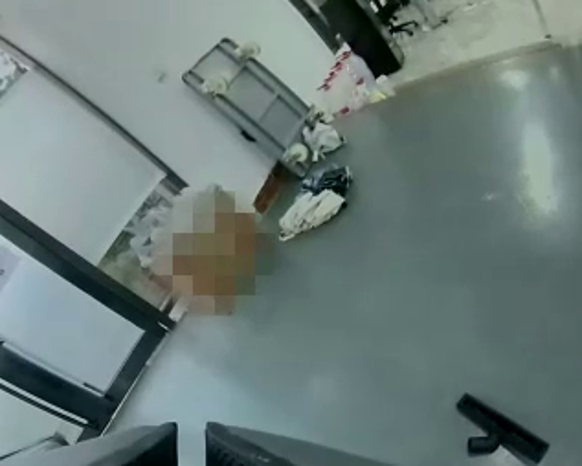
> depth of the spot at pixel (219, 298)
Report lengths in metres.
The distance between the lens and the spot at pixel (219, 298) is 1.584 m.
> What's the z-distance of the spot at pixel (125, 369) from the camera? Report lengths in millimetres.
Relative to the camera, the spot at pixel (125, 369) sits at a depth of 1483 mm.
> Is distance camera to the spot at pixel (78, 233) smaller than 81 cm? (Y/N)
N
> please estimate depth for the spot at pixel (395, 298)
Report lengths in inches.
The distance from the camera to the spot at pixel (395, 298) is 40.2 in.
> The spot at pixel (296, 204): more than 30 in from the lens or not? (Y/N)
Y
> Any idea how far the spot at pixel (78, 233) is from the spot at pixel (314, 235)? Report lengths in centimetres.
As the crow flies, the spot at pixel (78, 233) to the spot at pixel (314, 235) is 143.1 cm.
